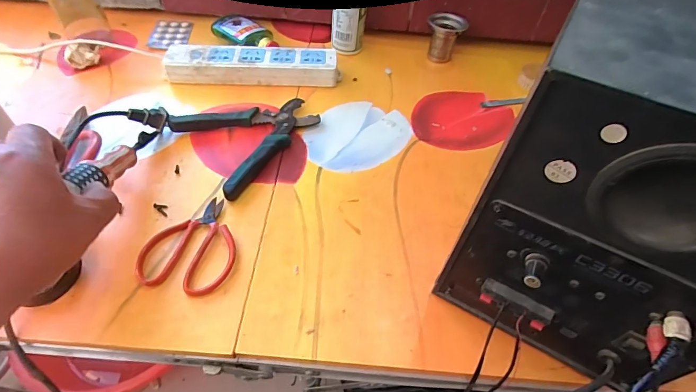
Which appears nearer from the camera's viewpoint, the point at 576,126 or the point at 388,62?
the point at 576,126

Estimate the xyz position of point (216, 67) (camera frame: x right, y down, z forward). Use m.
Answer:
(-0.175, -0.170, 0.505)

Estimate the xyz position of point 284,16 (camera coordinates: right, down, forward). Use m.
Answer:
(-0.103, -0.289, 0.615)

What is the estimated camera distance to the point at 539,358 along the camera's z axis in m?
0.311

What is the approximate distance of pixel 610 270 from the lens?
22.7 cm

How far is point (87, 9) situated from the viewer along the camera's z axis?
547mm

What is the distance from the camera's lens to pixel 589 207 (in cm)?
20.7

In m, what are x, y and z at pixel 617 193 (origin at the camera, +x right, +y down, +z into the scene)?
(0.140, -0.001, 0.199)

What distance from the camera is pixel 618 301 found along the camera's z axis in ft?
0.789

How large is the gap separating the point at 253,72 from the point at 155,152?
6.53 inches

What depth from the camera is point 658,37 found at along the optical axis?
0.666 ft

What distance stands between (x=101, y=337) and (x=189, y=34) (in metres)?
0.474

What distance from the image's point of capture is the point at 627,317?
0.245 meters

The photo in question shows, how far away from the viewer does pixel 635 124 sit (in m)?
0.173

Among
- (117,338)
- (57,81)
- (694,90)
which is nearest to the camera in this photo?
(694,90)

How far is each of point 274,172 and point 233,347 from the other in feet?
0.629

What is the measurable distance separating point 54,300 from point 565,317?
1.327ft

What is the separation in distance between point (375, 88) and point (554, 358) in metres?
0.392

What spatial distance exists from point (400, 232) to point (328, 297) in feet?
0.337

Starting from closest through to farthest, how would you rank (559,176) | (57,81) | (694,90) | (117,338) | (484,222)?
(694,90)
(559,176)
(484,222)
(117,338)
(57,81)

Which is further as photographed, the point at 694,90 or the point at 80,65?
the point at 80,65

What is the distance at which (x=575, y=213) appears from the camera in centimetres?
21.4

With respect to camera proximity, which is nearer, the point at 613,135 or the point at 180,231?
the point at 613,135
